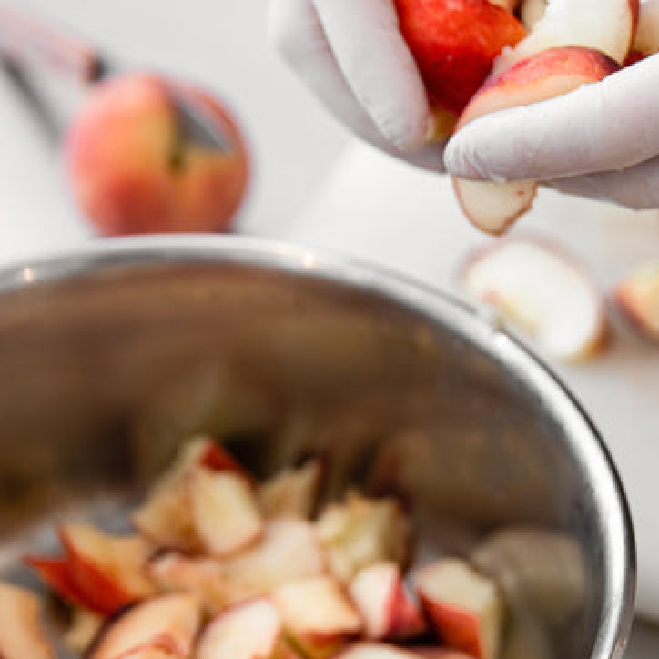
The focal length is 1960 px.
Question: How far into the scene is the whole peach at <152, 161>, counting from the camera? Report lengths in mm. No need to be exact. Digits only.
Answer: 704

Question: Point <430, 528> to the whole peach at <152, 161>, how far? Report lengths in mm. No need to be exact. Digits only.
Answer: 173

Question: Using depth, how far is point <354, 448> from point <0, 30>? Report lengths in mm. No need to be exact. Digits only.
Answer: 288

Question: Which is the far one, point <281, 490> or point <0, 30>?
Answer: point <0, 30>

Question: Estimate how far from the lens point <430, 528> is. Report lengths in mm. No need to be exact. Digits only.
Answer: 643

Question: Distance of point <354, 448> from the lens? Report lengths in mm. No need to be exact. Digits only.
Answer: 646

